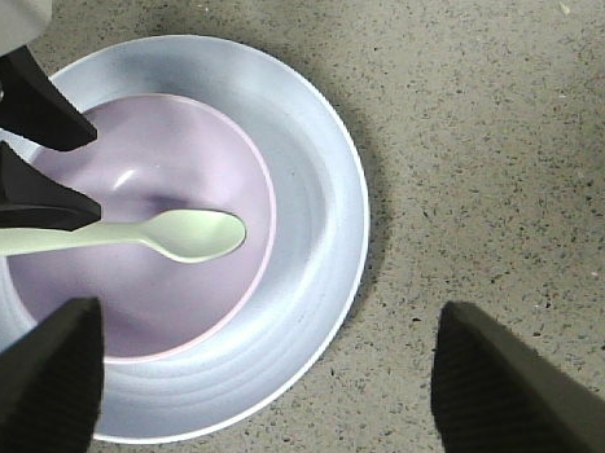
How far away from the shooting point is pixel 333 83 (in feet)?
1.229

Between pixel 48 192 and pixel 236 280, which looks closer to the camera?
pixel 48 192

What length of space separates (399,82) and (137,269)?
7.23 inches

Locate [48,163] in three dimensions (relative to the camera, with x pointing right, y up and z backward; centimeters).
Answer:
(-12.9, 3.2, -32.0)

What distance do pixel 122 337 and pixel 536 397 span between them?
0.818 ft

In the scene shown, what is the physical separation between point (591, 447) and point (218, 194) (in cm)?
28.3

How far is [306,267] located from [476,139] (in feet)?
0.396

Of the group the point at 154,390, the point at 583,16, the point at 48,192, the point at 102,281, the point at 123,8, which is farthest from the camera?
the point at 123,8

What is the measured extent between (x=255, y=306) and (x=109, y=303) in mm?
76

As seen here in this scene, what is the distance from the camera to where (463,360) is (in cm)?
10.9

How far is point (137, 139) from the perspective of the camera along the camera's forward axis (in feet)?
1.119

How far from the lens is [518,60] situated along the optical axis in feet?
1.229

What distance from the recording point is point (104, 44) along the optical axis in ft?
1.311

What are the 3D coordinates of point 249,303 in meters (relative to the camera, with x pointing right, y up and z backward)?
(-0.027, -0.039, -0.327)

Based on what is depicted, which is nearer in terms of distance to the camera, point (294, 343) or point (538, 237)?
point (294, 343)

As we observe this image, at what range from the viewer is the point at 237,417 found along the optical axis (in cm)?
30.0

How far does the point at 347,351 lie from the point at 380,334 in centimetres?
1.8

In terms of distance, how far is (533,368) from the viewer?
0.315ft

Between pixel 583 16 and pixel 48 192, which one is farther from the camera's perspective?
pixel 583 16

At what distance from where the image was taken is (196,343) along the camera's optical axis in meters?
0.286

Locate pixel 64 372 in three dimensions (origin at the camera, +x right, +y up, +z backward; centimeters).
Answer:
(-3.6, -2.2, -9.9)

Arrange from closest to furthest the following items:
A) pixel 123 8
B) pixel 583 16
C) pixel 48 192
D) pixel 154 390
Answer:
pixel 48 192, pixel 154 390, pixel 583 16, pixel 123 8

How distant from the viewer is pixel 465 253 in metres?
0.339
